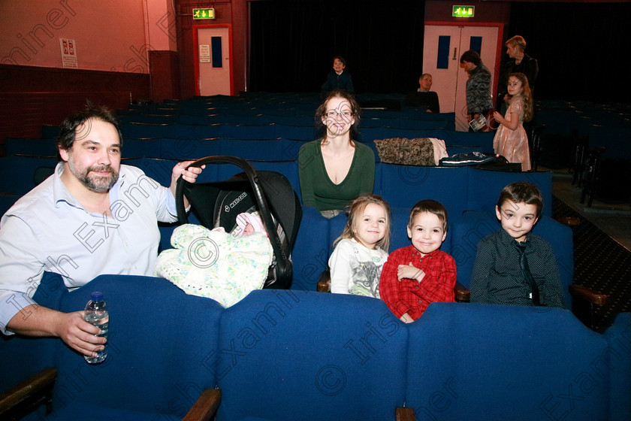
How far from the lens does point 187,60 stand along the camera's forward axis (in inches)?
422

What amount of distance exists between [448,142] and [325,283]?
2587 mm

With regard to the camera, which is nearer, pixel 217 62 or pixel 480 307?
pixel 480 307

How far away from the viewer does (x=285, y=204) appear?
1483 millimetres

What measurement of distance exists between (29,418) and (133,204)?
79cm

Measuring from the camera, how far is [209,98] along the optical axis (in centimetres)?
762

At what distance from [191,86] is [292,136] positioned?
25.5ft

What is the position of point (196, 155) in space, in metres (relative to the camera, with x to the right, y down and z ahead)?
(-1.05, -0.48, 3.42)

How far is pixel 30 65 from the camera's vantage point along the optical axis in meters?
5.82

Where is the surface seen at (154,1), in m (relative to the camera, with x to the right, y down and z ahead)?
(-3.81, -4.93, 9.16)

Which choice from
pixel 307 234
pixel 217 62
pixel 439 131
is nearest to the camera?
pixel 307 234

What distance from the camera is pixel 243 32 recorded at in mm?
10695

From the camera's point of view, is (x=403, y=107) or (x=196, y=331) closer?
(x=196, y=331)

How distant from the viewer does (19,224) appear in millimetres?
1272

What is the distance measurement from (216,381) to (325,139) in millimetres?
1723

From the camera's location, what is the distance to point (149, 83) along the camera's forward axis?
31.0ft

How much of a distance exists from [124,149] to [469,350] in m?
3.34

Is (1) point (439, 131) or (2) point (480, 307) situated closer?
(2) point (480, 307)

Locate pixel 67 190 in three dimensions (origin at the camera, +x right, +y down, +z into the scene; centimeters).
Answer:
(-92, -7, 143)

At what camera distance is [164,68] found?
376 inches

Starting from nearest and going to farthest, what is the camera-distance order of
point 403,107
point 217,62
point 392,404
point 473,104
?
point 392,404 → point 473,104 → point 403,107 → point 217,62

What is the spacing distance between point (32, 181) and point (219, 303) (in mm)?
2110

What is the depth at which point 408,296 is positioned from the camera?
68.9 inches
